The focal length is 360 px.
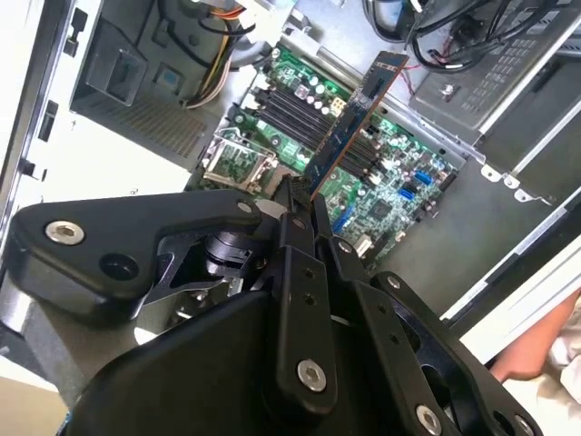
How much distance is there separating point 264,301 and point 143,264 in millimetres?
30

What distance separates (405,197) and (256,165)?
172mm

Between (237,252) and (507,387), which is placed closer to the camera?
(237,252)

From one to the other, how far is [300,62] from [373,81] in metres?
0.215

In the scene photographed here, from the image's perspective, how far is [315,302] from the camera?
0.273 feet

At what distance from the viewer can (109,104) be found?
0.837 feet

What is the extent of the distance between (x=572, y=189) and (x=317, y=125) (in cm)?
21.9

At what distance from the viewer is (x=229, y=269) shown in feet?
0.357

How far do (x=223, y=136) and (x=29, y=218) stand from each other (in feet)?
0.972

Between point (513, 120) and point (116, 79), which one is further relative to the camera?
point (513, 120)

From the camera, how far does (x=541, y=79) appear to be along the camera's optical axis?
357mm

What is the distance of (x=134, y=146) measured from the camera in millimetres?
230

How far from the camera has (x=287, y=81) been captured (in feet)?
1.140

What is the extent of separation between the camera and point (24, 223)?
0.213 feet

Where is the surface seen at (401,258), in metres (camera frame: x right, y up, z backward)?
(0.133, -0.049, -0.425)

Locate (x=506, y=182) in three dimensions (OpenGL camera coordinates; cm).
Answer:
(15.2, 2.5, -25.0)

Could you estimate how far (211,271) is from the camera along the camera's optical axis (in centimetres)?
10.6

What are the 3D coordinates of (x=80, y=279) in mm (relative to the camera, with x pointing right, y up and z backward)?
(-36, -11, -62)

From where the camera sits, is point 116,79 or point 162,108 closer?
point 116,79

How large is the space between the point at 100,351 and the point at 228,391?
0.077 feet

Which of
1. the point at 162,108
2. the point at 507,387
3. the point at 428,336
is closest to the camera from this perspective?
the point at 428,336

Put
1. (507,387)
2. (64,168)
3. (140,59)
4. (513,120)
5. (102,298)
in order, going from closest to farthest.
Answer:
(102,298)
(140,59)
(64,168)
(513,120)
(507,387)

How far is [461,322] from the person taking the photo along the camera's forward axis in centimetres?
29.7
